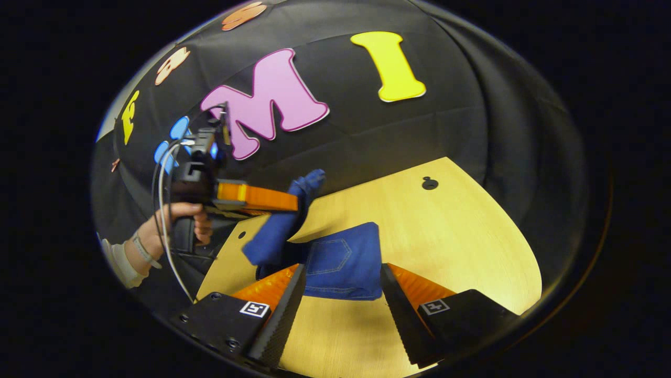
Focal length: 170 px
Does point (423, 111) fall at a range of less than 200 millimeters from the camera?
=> no
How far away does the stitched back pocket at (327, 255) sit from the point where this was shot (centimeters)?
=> 39 centimeters
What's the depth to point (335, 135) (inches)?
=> 20 inches
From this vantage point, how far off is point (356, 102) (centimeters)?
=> 43 centimeters
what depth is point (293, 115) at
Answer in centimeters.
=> 45 centimeters
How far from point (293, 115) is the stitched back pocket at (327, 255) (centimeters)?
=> 46 centimeters
